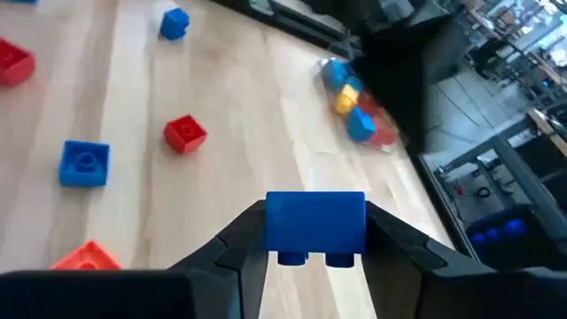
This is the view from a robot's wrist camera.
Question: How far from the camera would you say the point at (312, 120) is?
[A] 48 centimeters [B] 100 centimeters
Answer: A

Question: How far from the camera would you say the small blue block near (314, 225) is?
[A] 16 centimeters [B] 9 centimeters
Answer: B

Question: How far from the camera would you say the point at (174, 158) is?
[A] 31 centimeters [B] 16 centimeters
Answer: A

